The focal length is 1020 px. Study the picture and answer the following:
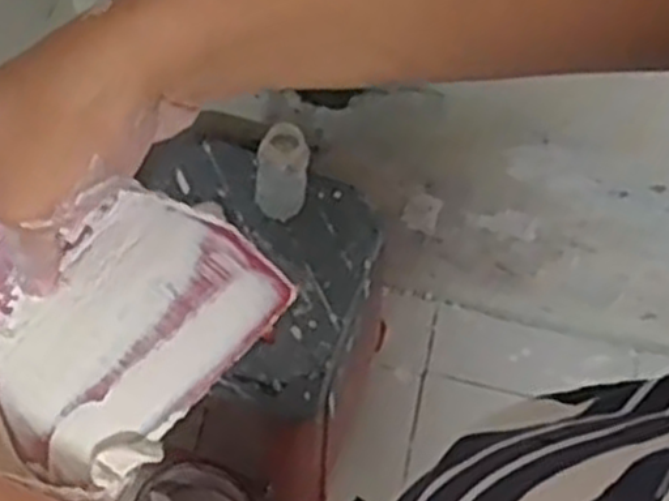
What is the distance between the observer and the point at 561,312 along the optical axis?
1526mm

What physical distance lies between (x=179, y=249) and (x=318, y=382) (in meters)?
0.687

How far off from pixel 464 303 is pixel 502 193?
0.326 m

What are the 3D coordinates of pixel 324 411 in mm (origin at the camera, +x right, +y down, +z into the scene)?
(-12, 178, 1129)

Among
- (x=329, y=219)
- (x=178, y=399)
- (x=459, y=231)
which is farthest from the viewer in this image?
(x=459, y=231)

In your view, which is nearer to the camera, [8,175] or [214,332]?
[8,175]

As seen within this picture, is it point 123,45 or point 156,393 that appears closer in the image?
point 123,45

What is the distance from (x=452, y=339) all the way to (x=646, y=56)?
1.171 meters

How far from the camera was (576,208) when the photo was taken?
1.279 m

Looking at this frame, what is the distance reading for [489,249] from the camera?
4.590ft

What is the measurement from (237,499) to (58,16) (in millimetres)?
663

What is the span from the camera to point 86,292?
0.391 metres

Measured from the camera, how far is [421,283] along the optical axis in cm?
155.1

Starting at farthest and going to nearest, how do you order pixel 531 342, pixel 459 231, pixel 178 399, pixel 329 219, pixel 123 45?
pixel 531 342, pixel 459 231, pixel 329 219, pixel 178 399, pixel 123 45

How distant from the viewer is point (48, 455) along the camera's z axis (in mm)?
392

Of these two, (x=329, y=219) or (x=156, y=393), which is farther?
(x=329, y=219)

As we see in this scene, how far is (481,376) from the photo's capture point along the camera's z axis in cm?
153.4

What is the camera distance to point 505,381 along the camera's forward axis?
1.544m

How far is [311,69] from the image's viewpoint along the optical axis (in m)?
0.357

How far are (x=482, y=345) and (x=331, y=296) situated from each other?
0.516 meters

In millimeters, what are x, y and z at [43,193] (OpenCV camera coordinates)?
(-98, -19, 335)

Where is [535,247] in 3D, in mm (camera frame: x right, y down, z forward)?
(258, -4, 1376)

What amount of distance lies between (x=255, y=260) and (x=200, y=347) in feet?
0.130
